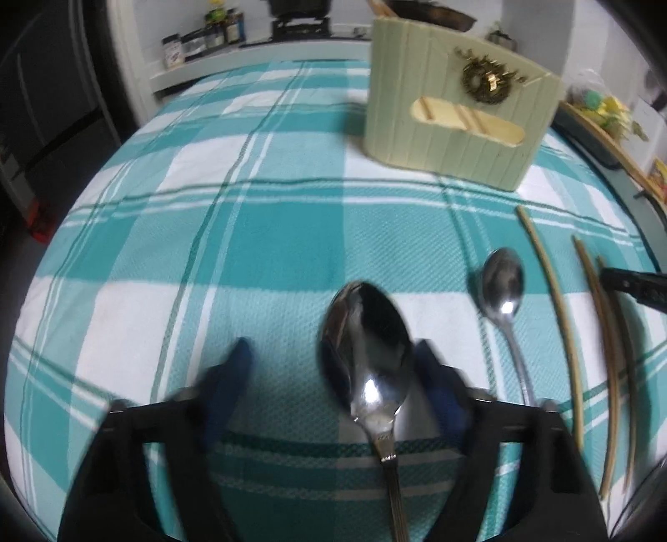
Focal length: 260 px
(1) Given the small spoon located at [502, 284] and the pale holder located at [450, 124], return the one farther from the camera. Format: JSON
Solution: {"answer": "pale holder"}
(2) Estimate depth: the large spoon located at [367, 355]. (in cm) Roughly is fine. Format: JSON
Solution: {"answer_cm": 9}
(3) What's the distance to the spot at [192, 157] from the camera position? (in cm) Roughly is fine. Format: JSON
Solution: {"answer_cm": 22}
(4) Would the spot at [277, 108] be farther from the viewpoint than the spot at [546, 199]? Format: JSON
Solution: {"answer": true}
